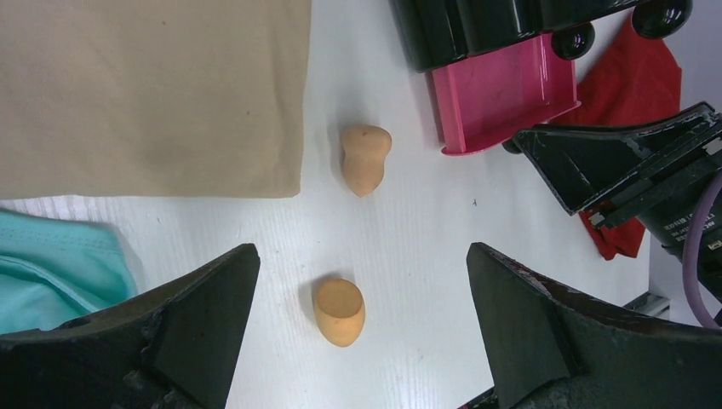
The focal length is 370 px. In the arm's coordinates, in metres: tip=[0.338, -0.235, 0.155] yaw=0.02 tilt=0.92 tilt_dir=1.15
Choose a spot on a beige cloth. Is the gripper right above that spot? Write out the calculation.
Beige cloth: at (151, 87)
Where the gripper would land: (269, 218)
Gap right in the image ≈ -0.073 m
Gap up in the image ≈ 0.083 m
Image right, in the arm's axes = (cos(yaw), sin(yaw)) = (cos(0.02), sin(0.02)) = (1.000, 0.020)
Image up, in the arm's axes = (-sin(yaw), cos(yaw)) = (-0.020, 1.000)
Move = gap right × image right + gap up × image up = -0.073 × (1.000, 0.020) + 0.083 × (-0.020, 1.000) = (-0.075, 0.082) m
Target = tip + move = (0.338, -0.235) + (-0.075, 0.082) = (0.263, -0.153) m
Distance to move = √((-0.075)² + 0.082²) = 0.111 m
Lined up (within 0.02 m)? 0.111 ≥ 0.02, so no
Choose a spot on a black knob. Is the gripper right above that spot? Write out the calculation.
Black knob: at (660, 16)
Where the gripper would land: (269, 218)
Gap right in the image ≈ 0.208 m
Gap up in the image ≈ 0.130 m
Image right, in the arm's axes = (cos(yaw), sin(yaw)) = (cos(0.02), sin(0.02)) = (1.000, 0.020)
Image up, in the arm's axes = (-sin(yaw), cos(yaw)) = (-0.020, 1.000)
Move = gap right × image right + gap up × image up = 0.208 × (1.000, 0.020) + 0.130 × (-0.020, 1.000) = (0.205, 0.134) m
Target = tip + move = (0.338, -0.235) + (0.205, 0.134) = (0.543, -0.101) m
Distance to move = √(0.205² + 0.134²) = 0.245 m
Lined up (within 0.02 m)? 0.245 ≥ 0.02, so no
